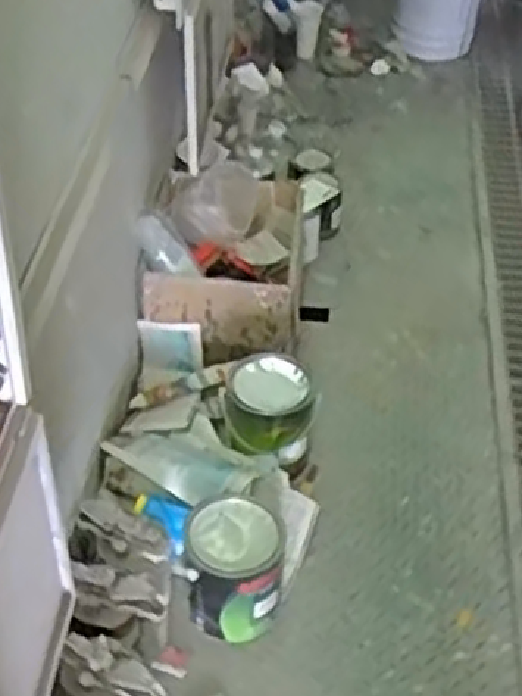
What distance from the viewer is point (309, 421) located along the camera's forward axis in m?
1.768

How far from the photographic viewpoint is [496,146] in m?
2.700

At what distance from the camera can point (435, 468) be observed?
1857mm

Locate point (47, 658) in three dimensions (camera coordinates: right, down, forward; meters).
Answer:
(-0.261, 0.381, 1.174)

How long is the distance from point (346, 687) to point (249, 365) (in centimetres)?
60.1

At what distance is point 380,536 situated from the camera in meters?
1.747

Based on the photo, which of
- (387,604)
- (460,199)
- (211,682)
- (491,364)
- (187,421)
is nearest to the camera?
(211,682)

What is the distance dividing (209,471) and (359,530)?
0.285m

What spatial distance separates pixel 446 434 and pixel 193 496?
52.9cm

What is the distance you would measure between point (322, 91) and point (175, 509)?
158.5 cm

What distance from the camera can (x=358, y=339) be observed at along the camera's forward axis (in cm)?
213.2

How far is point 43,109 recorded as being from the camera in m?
1.292

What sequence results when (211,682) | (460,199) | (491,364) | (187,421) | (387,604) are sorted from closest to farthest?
(211,682) → (387,604) → (187,421) → (491,364) → (460,199)

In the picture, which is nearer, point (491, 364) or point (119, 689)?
point (119, 689)

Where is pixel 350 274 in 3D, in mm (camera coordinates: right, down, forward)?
(192, -156, 2178)

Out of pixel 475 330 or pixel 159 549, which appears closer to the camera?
pixel 159 549

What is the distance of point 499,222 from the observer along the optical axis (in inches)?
97.35

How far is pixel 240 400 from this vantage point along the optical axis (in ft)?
5.652

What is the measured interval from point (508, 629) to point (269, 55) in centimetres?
177.2

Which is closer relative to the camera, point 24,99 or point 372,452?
point 24,99

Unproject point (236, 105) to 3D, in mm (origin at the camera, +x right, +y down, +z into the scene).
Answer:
(-66, -615, 2599)

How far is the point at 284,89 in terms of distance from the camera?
2.859m

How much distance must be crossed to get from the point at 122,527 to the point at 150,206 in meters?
0.699
